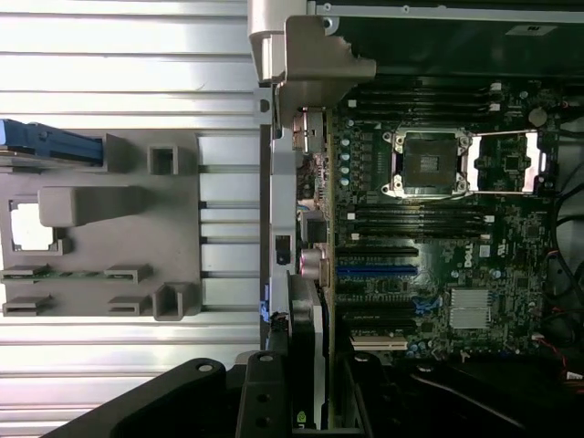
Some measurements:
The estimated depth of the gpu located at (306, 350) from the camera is 12.7 cm.
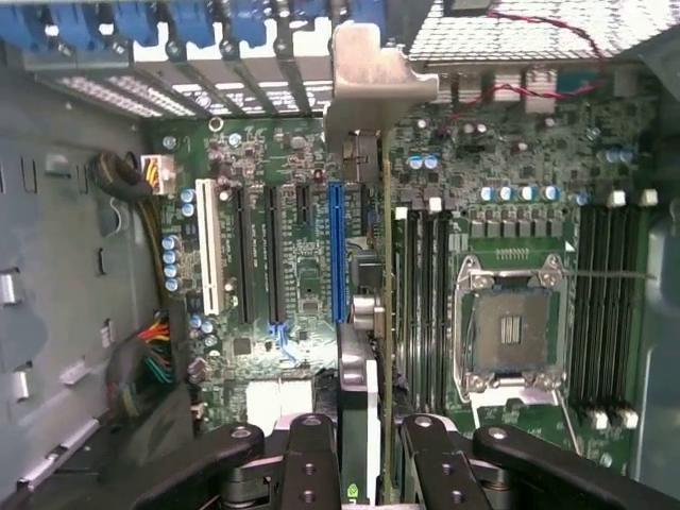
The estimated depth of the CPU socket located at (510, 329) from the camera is 28.2 cm.
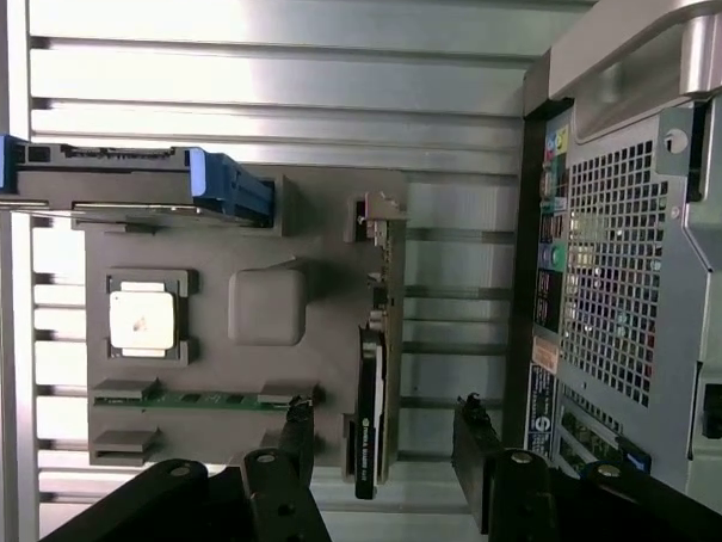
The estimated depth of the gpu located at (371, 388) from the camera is 24.9 cm.
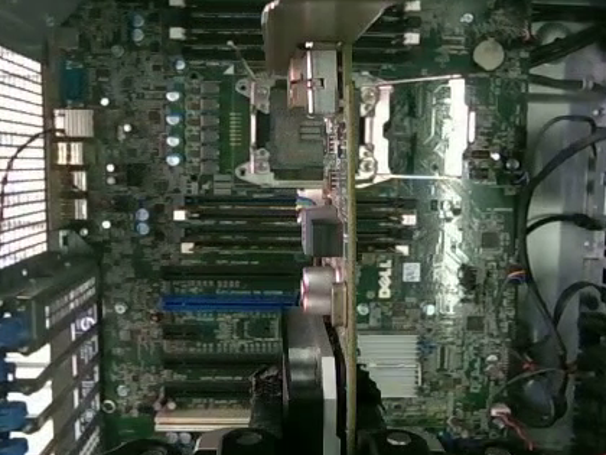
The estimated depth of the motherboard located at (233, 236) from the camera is 37.9 cm.
